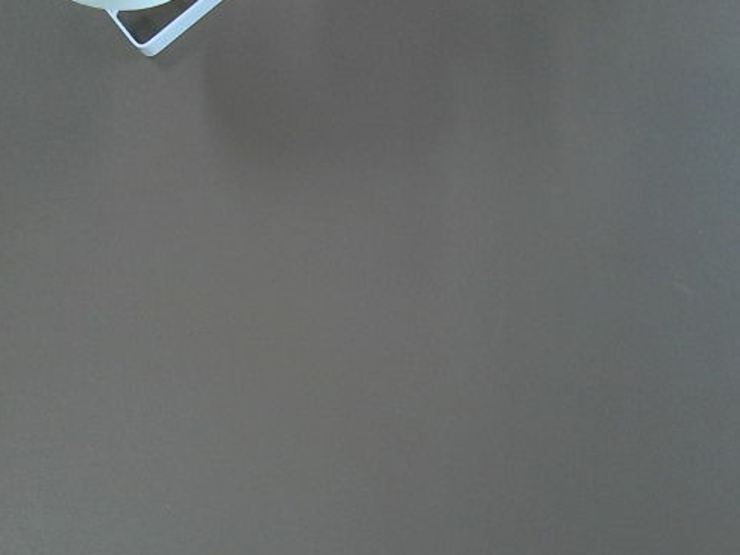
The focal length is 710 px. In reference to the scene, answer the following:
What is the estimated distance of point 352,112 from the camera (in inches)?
14.08

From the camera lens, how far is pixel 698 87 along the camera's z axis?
14.15 inches

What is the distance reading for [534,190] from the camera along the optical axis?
14.10 inches

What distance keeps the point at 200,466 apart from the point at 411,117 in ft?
0.68

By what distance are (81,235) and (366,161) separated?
149 mm

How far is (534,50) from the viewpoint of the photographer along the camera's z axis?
1.177 ft

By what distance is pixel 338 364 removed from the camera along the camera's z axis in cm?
35.6

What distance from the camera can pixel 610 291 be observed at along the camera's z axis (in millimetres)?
358

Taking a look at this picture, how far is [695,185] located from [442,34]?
14.9 cm

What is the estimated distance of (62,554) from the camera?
35.3cm

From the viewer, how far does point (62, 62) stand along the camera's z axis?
1.170 feet

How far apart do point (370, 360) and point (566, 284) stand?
0.11m

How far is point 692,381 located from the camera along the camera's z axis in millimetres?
358

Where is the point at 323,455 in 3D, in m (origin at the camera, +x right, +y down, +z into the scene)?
(-0.023, 0.090, 0.356)

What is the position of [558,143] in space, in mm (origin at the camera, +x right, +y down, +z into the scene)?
(95, -68, 358)

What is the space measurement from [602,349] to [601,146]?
0.10m

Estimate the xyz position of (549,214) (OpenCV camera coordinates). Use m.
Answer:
(0.090, -0.032, 0.358)

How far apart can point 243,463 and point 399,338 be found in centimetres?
10.1
